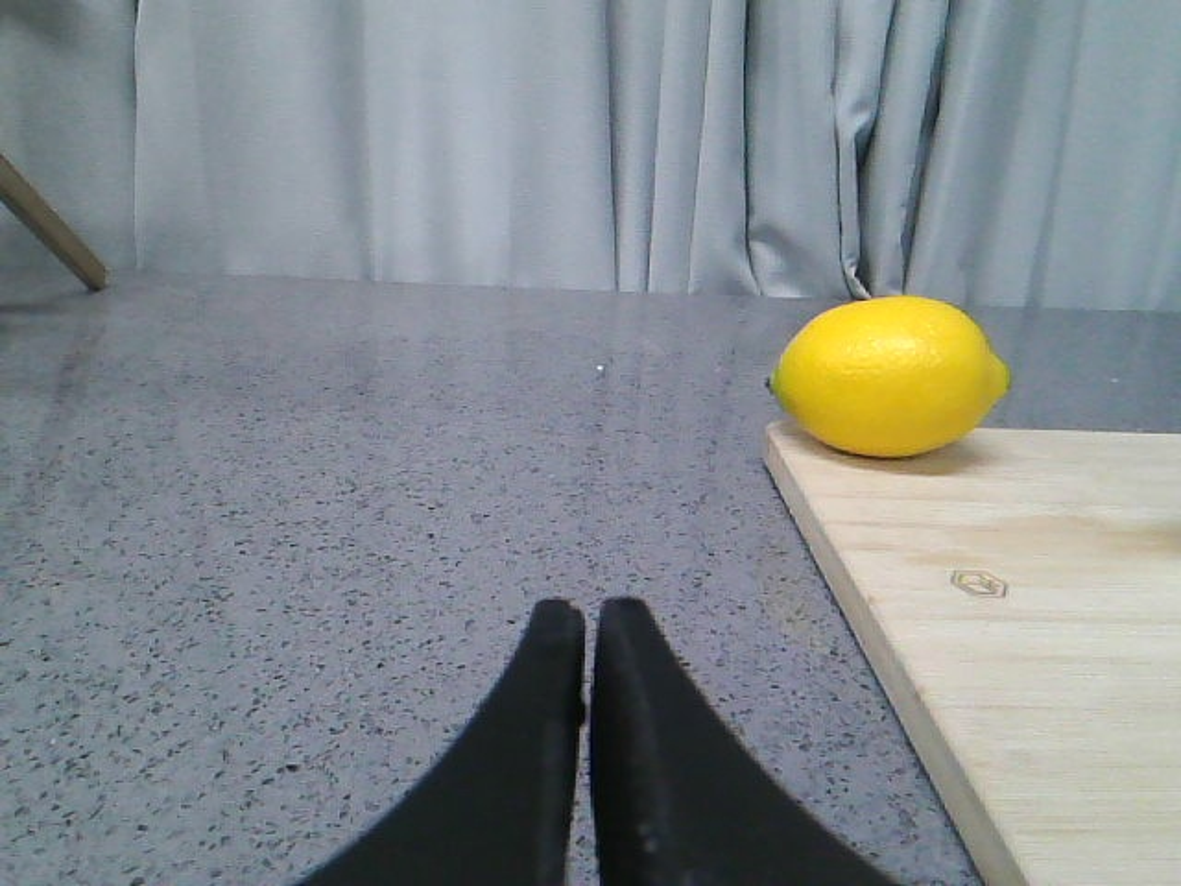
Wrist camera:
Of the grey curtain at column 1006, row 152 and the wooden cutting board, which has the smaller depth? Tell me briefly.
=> The closer one is the wooden cutting board.
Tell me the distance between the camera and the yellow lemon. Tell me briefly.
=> It's 352 millimeters away.
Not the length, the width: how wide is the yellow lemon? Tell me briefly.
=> I'd put it at 74 millimeters.
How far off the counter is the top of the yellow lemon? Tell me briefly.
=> It reaches 82 millimeters.
